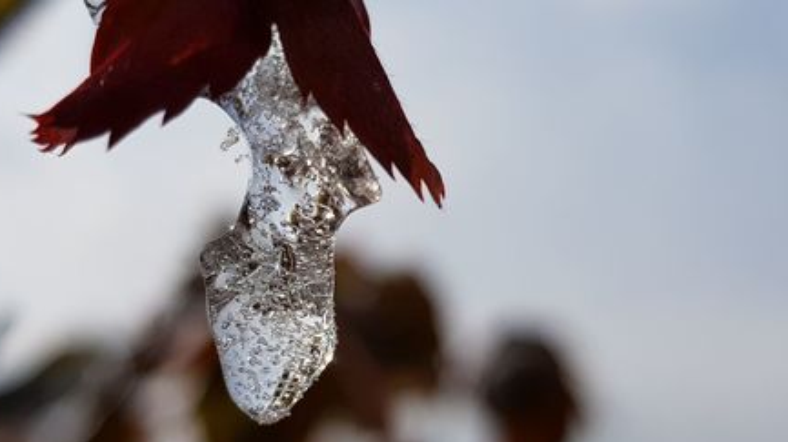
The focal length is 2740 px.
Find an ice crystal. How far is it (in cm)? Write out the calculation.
Pixel: (282, 244)
Endpoints: (264, 422), (275, 37)
Size in the image = sqrt((275 - 264)**2 + (422 - 37)**2) = 385 px
True size ~ 4.0 cm
Depth = focal length * true size / size in the image = 2740 * 4.0 / 385 = 28.5 cm
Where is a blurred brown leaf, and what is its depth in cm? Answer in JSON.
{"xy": [530, 401], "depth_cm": 64.9}
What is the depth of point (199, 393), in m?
0.576
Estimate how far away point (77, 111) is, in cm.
27.2
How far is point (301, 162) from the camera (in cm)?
28.1
